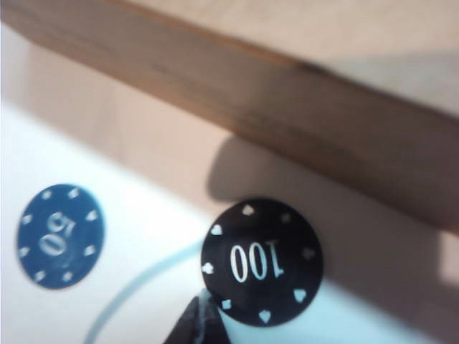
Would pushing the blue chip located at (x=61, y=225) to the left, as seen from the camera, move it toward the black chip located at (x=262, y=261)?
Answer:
no
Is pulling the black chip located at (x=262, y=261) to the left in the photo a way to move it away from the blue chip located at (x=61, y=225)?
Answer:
no
